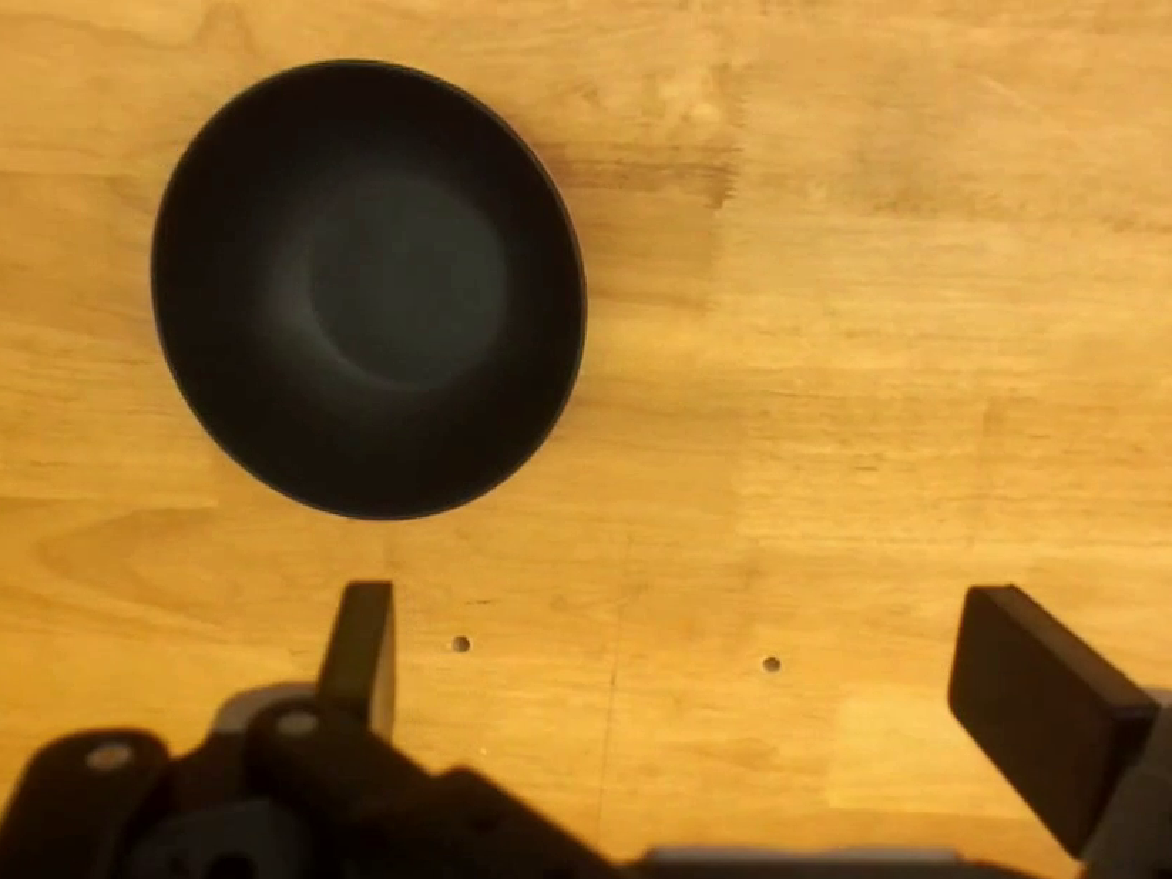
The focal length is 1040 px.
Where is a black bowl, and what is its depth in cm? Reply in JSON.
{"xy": [369, 299], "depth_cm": 47.1}
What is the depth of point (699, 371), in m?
0.484
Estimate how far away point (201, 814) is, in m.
0.110
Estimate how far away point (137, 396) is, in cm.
49.7
